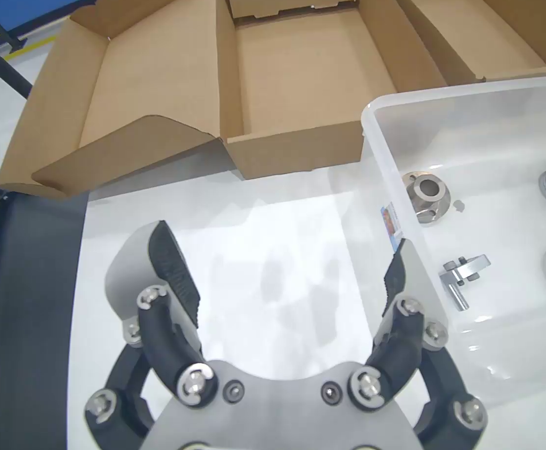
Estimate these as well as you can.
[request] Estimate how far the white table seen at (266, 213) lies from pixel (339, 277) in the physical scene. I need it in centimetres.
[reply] 9.7
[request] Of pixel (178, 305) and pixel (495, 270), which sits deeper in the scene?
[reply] pixel (495, 270)
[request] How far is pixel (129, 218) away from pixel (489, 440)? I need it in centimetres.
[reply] 40.4
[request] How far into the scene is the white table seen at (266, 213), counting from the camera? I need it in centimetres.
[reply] 25.0
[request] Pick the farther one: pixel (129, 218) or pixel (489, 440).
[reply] pixel (129, 218)
